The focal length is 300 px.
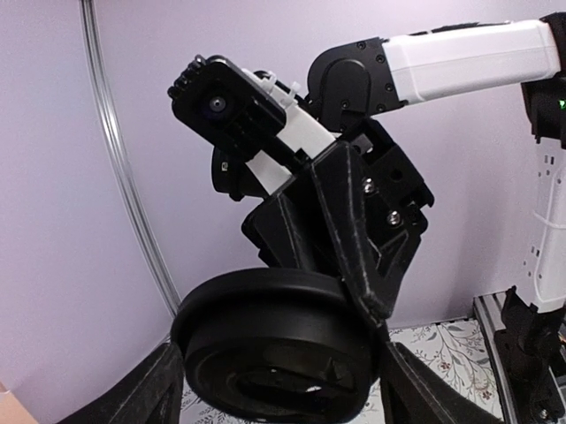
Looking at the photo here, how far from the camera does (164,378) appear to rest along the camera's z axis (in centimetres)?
7.8

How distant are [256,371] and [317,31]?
1.727ft

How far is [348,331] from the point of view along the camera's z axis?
0.280ft

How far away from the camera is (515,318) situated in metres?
0.285

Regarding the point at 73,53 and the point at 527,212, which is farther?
the point at 73,53

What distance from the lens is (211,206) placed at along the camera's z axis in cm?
63.8

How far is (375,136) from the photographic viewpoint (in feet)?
0.500

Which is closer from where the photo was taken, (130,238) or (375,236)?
(375,236)

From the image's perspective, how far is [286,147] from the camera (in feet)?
0.511

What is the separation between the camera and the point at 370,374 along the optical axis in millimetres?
87

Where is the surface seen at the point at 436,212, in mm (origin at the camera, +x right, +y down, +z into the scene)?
(282, 9, 496)

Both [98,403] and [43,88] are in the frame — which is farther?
[43,88]

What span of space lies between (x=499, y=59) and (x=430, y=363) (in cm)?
44.2

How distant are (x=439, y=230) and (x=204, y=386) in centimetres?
52.1

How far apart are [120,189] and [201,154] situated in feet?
0.826

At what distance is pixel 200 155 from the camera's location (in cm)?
60.9

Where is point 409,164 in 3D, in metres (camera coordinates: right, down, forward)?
(0.070, -0.023, 0.153)

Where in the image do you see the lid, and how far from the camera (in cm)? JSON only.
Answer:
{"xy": [274, 353], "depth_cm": 8.4}
